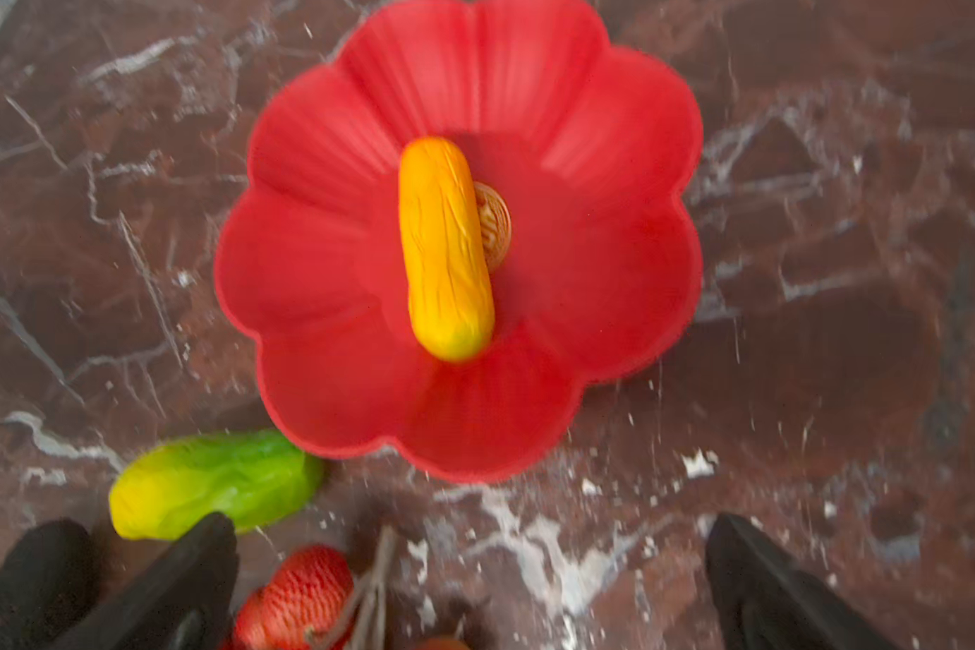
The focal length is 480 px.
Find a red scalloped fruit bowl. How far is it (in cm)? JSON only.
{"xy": [571, 120], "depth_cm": 27.5}
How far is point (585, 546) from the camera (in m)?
0.221
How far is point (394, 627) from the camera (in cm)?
23.0
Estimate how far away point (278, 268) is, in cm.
27.4
